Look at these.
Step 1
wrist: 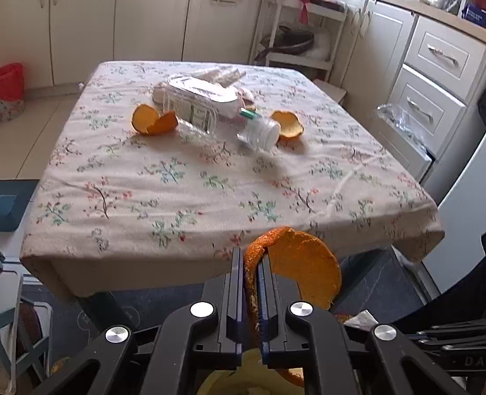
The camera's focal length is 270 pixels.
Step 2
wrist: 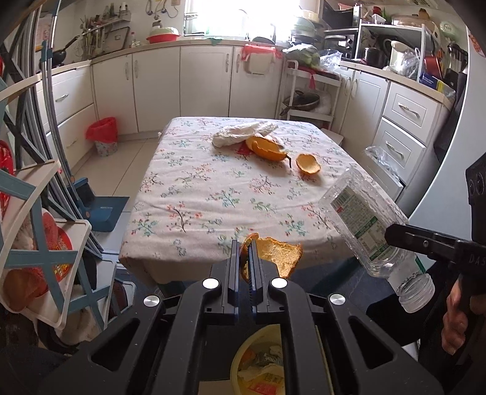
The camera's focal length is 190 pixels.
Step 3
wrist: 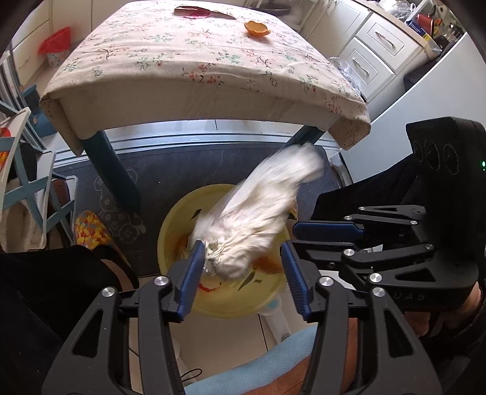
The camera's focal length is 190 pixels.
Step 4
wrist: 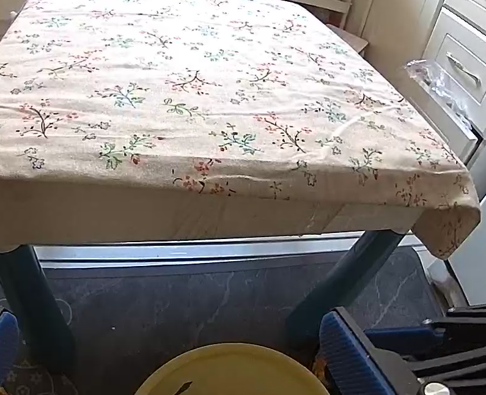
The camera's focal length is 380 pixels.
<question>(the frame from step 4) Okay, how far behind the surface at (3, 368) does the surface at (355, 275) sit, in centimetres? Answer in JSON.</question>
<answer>{"result_cm": 42.1}</answer>
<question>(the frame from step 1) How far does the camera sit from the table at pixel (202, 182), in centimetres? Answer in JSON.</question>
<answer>{"result_cm": 28.3}</answer>
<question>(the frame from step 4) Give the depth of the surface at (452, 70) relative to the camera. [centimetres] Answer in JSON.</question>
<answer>{"result_cm": 88.1}</answer>
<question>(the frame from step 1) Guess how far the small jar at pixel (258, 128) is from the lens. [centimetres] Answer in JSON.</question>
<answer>{"result_cm": 30.9}</answer>
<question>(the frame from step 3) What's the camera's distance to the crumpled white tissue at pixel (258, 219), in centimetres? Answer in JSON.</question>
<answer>{"result_cm": 13.5}</answer>
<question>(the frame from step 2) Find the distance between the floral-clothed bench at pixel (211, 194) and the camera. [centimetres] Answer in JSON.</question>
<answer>{"result_cm": 29.0}</answer>
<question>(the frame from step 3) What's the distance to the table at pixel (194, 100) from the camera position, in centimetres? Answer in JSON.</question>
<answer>{"result_cm": 19.6}</answer>
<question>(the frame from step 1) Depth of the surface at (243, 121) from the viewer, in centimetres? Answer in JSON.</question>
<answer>{"result_cm": 33.6}</answer>
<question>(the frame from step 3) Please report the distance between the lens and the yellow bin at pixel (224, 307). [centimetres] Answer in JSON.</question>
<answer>{"result_cm": 27.4}</answer>
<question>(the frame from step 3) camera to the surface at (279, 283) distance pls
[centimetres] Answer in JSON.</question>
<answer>{"result_cm": 28.1}</answer>
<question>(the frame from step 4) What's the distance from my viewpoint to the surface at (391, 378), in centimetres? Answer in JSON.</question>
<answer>{"result_cm": 7.9}</answer>
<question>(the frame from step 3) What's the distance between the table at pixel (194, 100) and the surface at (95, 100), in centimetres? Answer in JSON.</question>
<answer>{"result_cm": 12.0}</answer>
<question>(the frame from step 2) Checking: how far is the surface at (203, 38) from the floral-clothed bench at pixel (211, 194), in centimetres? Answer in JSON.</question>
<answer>{"result_cm": 182.5}</answer>
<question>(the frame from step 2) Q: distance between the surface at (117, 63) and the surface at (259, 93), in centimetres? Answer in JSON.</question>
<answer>{"result_cm": 111.4}</answer>
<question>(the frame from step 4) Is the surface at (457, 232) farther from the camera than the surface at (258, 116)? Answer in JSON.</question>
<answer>{"result": true}</answer>
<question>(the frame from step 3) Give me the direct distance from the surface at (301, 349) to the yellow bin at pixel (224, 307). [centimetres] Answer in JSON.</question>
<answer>{"result_cm": 15.2}</answer>
